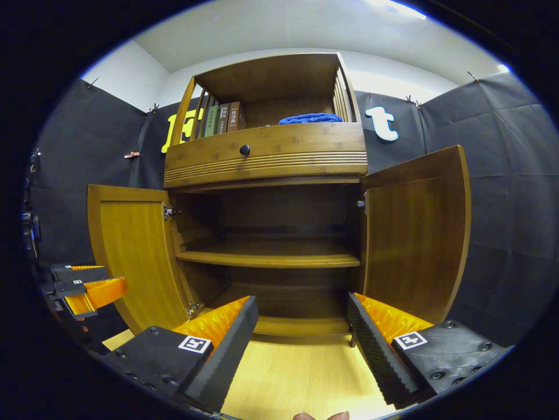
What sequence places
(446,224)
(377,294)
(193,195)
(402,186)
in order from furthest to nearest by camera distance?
(193,195) > (377,294) > (402,186) > (446,224)

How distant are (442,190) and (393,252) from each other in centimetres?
16.6

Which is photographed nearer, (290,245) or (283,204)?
(290,245)

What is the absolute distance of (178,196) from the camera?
0.51 metres

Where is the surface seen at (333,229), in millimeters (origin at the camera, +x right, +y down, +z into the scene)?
(229, 93, 755)

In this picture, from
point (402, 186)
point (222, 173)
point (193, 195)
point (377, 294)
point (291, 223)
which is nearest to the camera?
point (402, 186)

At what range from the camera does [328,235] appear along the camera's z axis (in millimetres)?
751

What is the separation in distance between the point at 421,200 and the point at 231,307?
0.813 ft

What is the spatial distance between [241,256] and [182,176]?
0.30m

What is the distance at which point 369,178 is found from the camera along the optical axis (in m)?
0.35

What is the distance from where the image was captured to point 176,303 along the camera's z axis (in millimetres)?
425

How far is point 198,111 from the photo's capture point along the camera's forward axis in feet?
1.96

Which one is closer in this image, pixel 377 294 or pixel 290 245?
pixel 377 294

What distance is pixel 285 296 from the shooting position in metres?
0.72

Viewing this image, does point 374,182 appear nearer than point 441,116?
Yes

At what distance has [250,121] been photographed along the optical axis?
2.658ft

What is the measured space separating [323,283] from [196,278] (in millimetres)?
549

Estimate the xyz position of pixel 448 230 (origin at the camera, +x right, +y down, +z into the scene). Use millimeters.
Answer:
(176, 23, 136)

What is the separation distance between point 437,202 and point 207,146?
1.639ft

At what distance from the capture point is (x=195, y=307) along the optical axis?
518 millimetres

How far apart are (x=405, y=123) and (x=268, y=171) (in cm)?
114.9

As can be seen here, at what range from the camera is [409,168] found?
0.676ft

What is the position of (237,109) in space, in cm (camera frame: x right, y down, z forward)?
(-18.7, -47.8, 67.2)
